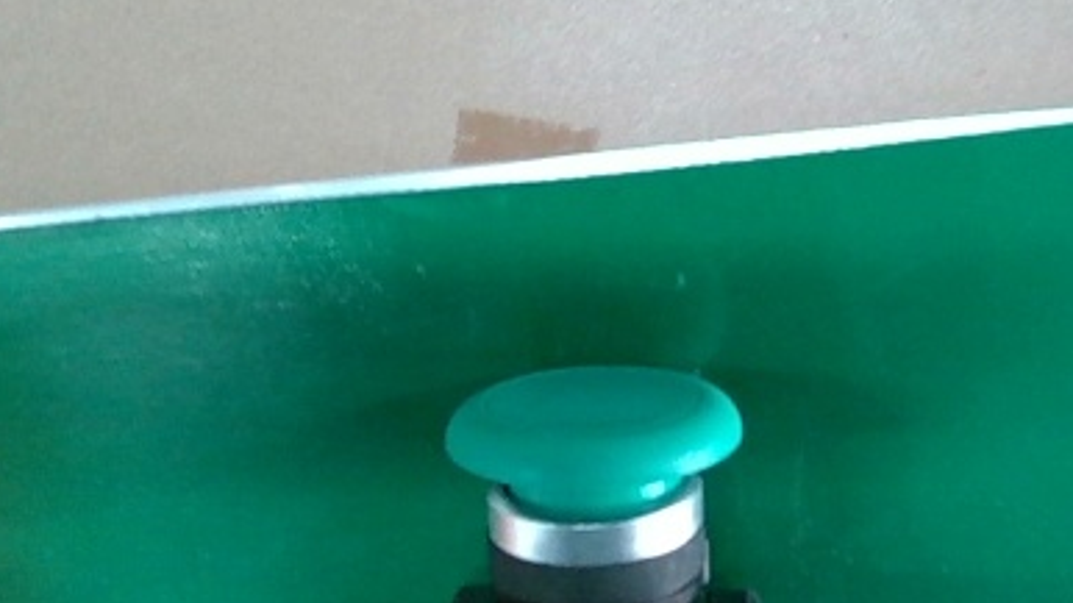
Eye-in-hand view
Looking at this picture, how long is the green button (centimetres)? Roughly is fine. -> 4 cm
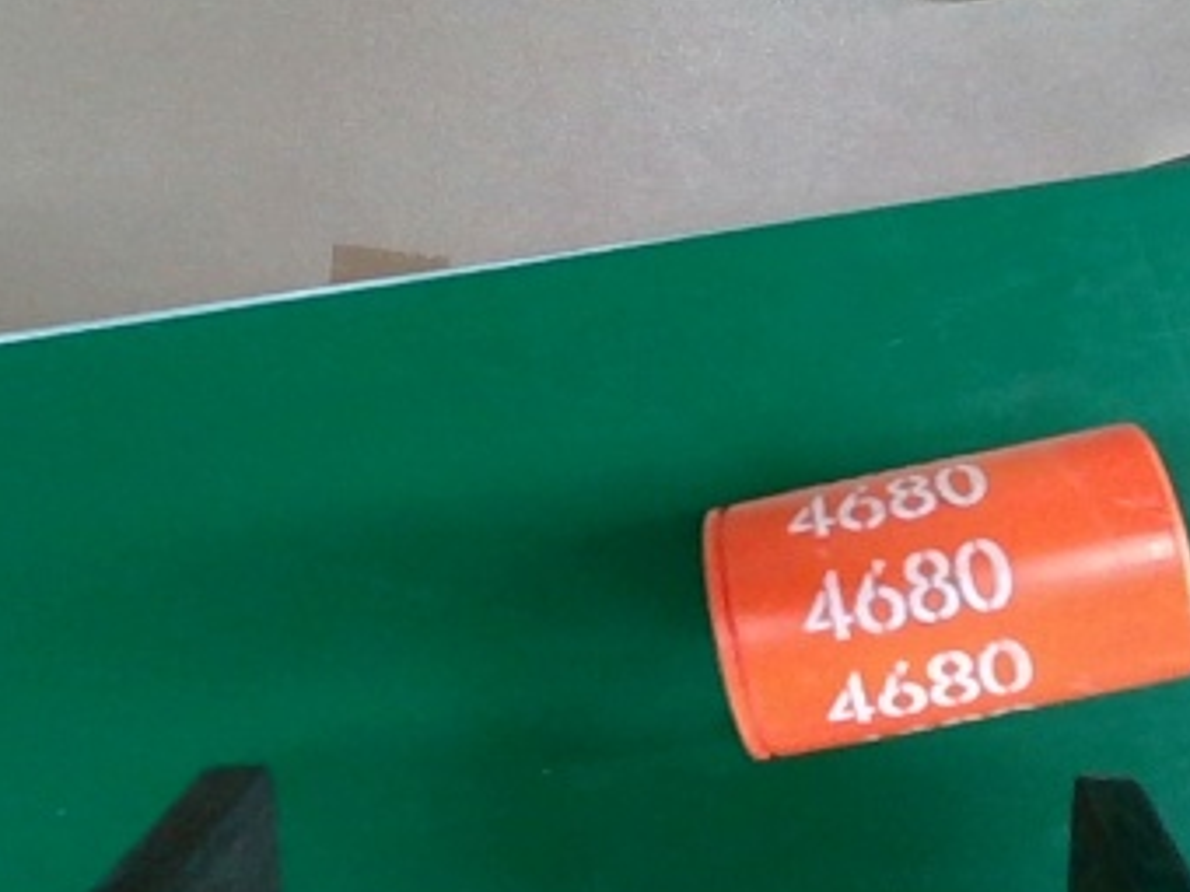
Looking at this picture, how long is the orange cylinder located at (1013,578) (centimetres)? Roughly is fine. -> 7 cm
